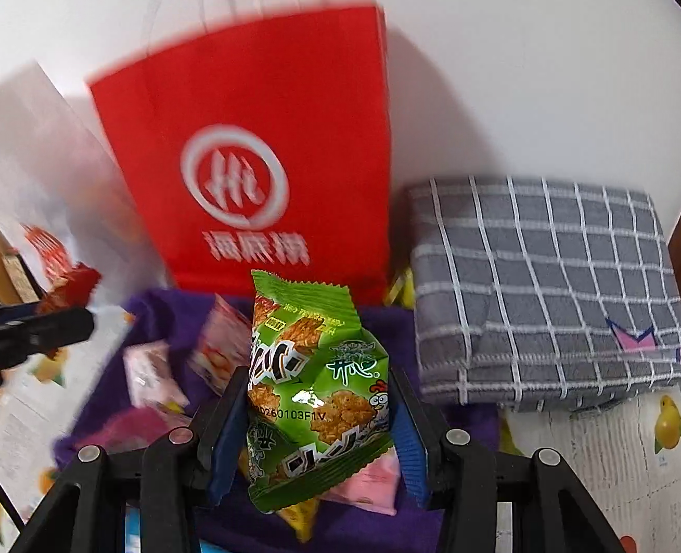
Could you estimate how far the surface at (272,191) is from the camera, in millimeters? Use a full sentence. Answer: The surface at (272,191) appears at a camera distance of 226 mm.
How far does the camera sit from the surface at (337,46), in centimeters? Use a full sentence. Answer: In camera coordinates, the surface at (337,46) has a depth of 15.3 cm.
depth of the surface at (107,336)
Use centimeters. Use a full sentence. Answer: The distance from the camera to the surface at (107,336) is 31.7 cm.
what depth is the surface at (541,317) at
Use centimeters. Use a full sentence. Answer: The camera sees the surface at (541,317) at a depth of 23.1 cm.
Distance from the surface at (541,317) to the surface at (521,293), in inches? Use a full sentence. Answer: As the crow flies, the surface at (521,293) to the surface at (541,317) is 1.1 in.
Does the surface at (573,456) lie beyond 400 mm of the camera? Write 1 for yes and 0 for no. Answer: 0
